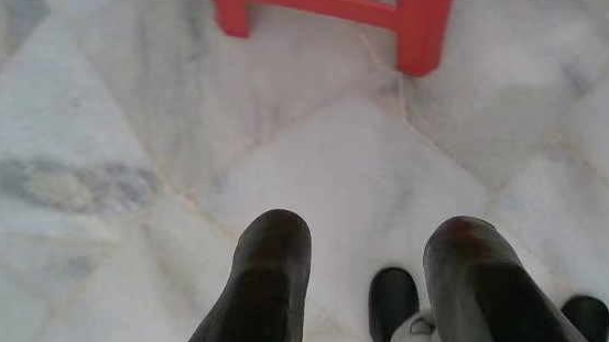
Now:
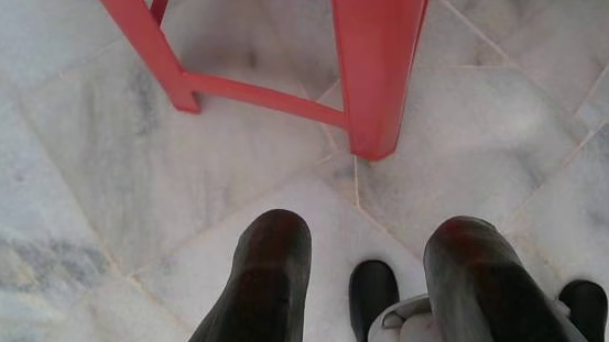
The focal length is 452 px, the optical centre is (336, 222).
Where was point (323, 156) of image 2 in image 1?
[368, 73]
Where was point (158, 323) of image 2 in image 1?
[210, 240]
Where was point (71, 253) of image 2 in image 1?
[125, 175]
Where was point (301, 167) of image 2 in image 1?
[347, 84]
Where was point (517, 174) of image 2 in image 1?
[561, 85]
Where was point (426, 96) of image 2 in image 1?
[468, 12]
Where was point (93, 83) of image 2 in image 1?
[145, 12]
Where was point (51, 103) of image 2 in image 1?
[105, 34]
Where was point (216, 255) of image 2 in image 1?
[266, 172]
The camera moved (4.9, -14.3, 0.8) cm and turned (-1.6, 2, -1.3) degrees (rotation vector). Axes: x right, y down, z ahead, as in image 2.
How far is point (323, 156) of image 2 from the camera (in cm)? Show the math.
Same point in image 1: (368, 73)
Lens distortion: small
Corrected for the turn = (368, 73) rotated by (1.6, -2, 1.3) degrees = (356, 60)
Shift in y = 60 − 156 = -96 px
Pixels from centre = 60 − 222 = -162 px
Depth = (focal length × move down − pixels from centre × move ahead) / shift = (452 × (-14.3) − (-162) × 0.8) / (-96) = (-6463.6 − (-129.6)) / (-96) = -6334 / (-96) = 66.0 cm
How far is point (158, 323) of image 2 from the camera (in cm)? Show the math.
Same point in image 1: (210, 240)
Lens distortion: small
Corrected for the turn = (210, 240) rotated by (1.6, -2, 1.3) degrees = (193, 224)
Shift in y = 224 − 323 = -99 px
Pixels from centre = 224 − 222 = 2 px
Depth = (focal length × move down − pixels from centre × move ahead) / shift = (452 × (-14.3) − 2 × 0.8) / (-99) = (-6463.6 − 1.6) / (-99) = -6465.2 / (-99) = 65.3 cm
